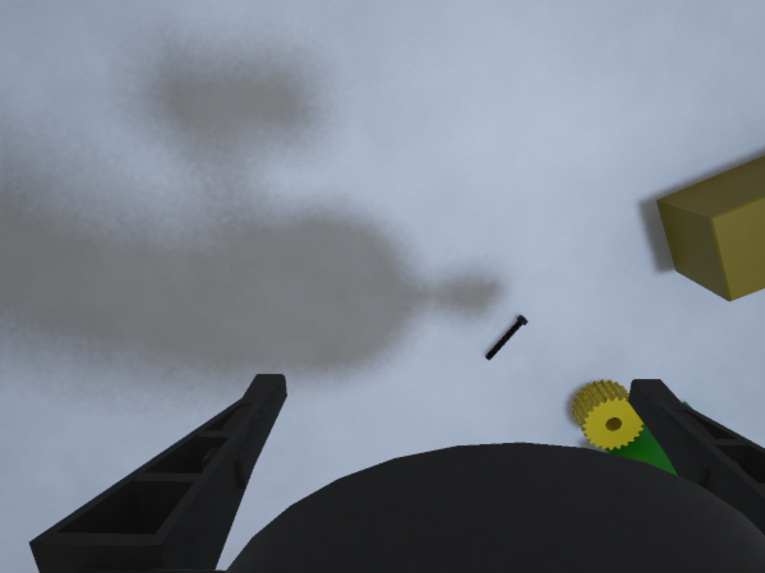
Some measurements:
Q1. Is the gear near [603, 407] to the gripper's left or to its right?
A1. Right.

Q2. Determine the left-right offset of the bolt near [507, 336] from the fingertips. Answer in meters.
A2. Right: 0.028 m.

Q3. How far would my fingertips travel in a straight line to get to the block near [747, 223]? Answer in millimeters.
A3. About 112 mm.

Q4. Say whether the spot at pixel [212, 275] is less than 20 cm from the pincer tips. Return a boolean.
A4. True

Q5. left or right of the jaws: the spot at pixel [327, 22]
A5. Left.

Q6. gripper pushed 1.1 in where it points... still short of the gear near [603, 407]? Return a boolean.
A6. True

